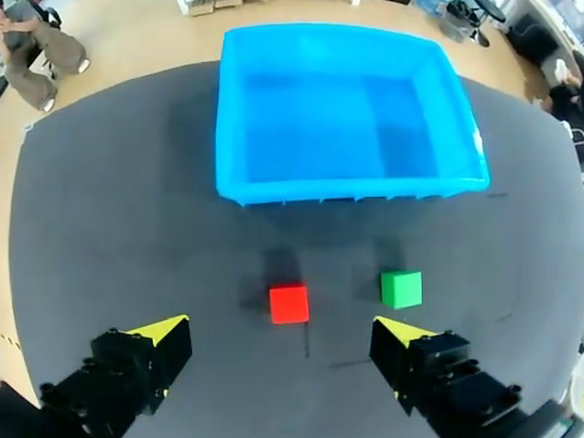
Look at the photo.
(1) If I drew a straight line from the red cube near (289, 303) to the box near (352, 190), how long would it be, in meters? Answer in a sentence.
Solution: The actual distance between the red cube near (289, 303) and the box near (352, 190) is close to 0.100 m.
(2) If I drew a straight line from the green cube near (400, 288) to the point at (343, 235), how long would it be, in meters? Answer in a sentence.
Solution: The actual distance between the green cube near (400, 288) and the point at (343, 235) is close to 0.072 m.
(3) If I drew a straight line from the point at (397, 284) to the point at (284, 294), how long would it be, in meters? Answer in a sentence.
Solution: The actual distance between the point at (397, 284) and the point at (284, 294) is close to 0.096 m.
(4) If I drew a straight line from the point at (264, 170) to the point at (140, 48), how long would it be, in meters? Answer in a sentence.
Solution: The actual distance between the point at (264, 170) and the point at (140, 48) is close to 1.595 m.
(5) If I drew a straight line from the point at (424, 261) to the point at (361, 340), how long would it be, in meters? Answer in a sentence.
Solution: The actual distance between the point at (424, 261) and the point at (361, 340) is close to 0.101 m.
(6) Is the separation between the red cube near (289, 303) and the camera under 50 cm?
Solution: yep
